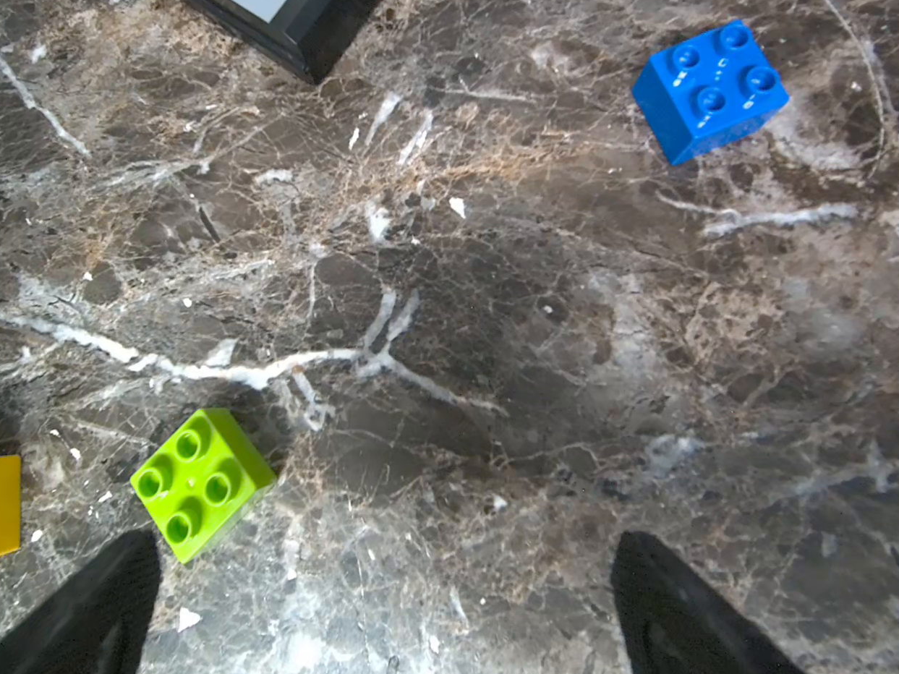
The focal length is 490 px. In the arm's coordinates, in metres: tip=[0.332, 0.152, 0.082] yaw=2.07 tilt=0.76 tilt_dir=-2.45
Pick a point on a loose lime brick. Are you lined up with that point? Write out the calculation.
Loose lime brick: at (202, 482)
Where the gripper would land if it went straight down: (420, 498)
Error right in the image: about -0.067 m
Error up in the image: about 0.004 m
Image right, in the arm's axes = (cos(yaw), sin(yaw)) = (cos(2.07), sin(2.07)) = (-0.479, 0.878)
Image up, in the arm's axes = (-sin(yaw), cos(yaw)) = (-0.878, -0.479)
Move = error right * image right + error up * image up = -0.067 * (-0.479, 0.878) + 0.004 * (-0.878, -0.479) = (0.029, -0.061) m
New position = tip + move = (0.332, 0.152) + (0.029, -0.061) = (0.361, 0.091) m
Length of the move = sqrt(0.029^2 + (-0.061)^2) = 0.068 m
Lined up (within 0.02 m)? 0.068 >= 0.02, so no
